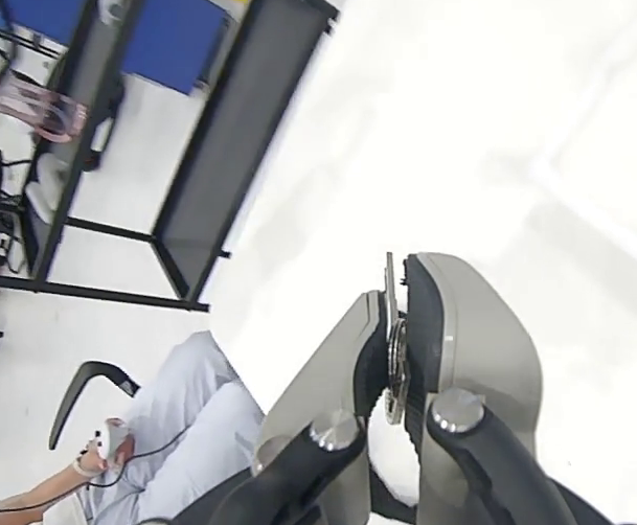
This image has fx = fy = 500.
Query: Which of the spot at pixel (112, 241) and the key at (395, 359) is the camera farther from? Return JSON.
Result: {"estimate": "spot at pixel (112, 241)"}
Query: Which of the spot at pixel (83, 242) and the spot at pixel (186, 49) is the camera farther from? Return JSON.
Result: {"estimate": "spot at pixel (83, 242)"}
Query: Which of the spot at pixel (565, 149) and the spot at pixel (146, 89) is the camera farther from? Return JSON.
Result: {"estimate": "spot at pixel (146, 89)"}
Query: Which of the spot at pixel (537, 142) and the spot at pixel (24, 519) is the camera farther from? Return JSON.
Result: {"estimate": "spot at pixel (24, 519)"}
